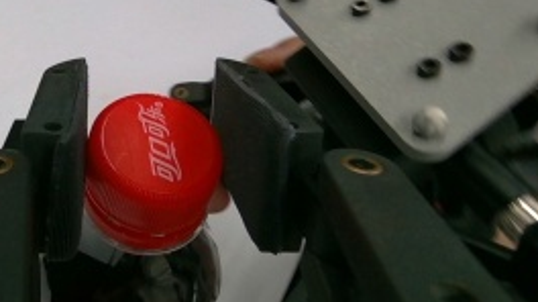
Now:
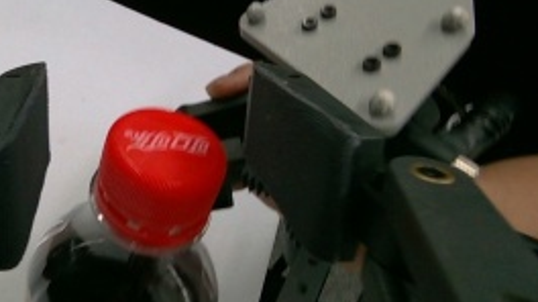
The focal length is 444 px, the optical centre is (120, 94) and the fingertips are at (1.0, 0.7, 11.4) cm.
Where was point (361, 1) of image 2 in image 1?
out of view
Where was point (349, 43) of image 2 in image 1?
[406, 38]
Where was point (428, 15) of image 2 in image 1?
[524, 10]
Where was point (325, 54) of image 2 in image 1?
[372, 48]
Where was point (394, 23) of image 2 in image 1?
[473, 16]
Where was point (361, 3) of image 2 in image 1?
out of view
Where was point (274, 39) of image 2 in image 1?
[313, 22]
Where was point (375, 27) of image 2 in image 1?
[447, 20]
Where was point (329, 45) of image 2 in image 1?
[379, 38]
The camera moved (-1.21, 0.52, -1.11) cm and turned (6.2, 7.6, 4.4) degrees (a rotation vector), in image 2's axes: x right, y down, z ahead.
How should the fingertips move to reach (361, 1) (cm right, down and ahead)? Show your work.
Same point in image 1: out of view, so can't triangulate
Estimated depth: about 13.0 cm
Right of the camera = (x - centre x) * depth / focal length = (361 - 120) * 13.0 / 444 = 7.1 cm
Down from the camera = (y - centre y) * depth / focal length = (1 - 94) * 13.0 / 444 = -2.7 cm
Offset = (right, down, depth) - fingertips = (7.1, -2.7, 13.0) - (1.0, 0.7, 11.4) = (6.1, -3.4, 1.6) cm
Between the fingers? no
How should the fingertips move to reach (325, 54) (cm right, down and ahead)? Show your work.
Same point in image 1: (372, 48)
Lens distortion: small
With the camera's turn undone = (372, 48) rotated by (-6.2, -7.6, -4.4) degrees = (296, 82)
Parallax in x = 296 - 325 = -29 px
Pixels from centre = 296 - 120 = 176 px
Depth = (focal length * move right - pixels from centre * move ahead) / parallax = (444 * (-1.21) - 176 * (-1.11)) / (-29) = (-537.24 - (-195.36)) / (-29) = -341.88 / (-29) = 11.8 cm
Right of the camera = (x - centre x) * depth / focal length = (325 - 120) * 11.8 / 444 = 5.4 cm
Down from the camera = (y - centre y) * depth / focal length = (54 - 94) * 11.8 / 444 = -1.1 cm
Offset = (right, down, depth) - fingertips = (5.4, -1.1, 11.8) - (1.0, 0.7, 11.4) = (4.4, -1.8, 0.4) cm
Between the fingers? maybe
